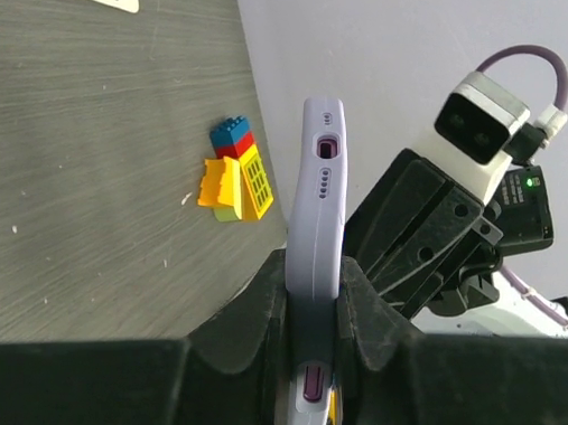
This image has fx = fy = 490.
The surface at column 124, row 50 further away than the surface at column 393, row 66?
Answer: no
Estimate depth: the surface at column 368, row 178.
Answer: It's roughly 33.0 inches from the lens.
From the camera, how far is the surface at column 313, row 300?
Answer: Maybe 4.3 inches.
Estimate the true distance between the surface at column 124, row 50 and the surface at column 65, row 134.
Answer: Looks like 5.3 inches.
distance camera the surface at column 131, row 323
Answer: Approximately 19.1 inches.
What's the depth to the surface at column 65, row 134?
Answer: I'd estimate 17.0 inches.
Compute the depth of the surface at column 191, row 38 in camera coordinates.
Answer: I'd estimate 25.3 inches.
